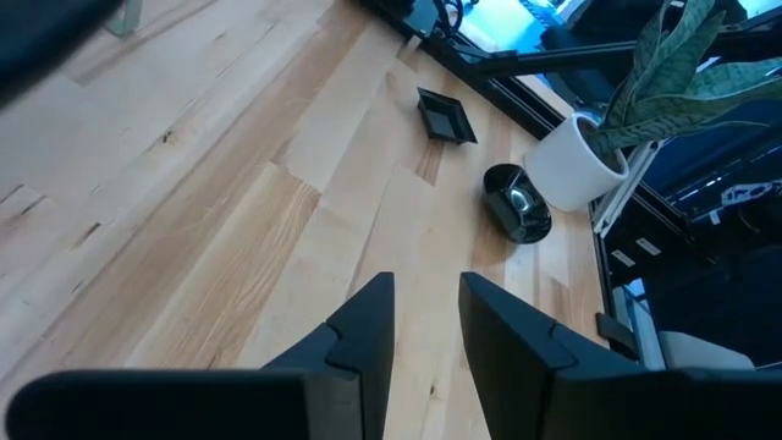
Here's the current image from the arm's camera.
> Looking at a transparency of this image from the side where it reads correctly, is the white pot at [571, 177] to the left or right? Return JSON.
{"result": "right"}
> For someone looking through this camera's viewfinder, is the white pot at [571, 177] on their left or right? Return JSON.
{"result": "right"}
